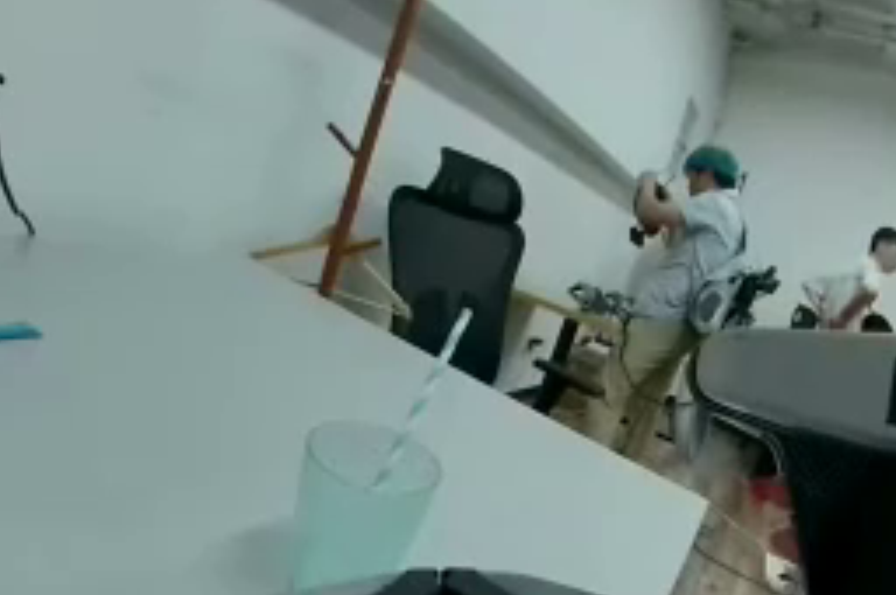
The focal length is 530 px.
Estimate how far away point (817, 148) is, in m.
3.447
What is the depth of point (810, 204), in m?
3.495
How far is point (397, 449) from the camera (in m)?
0.307
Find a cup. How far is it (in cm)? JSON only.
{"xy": [351, 526], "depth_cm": 26.4}
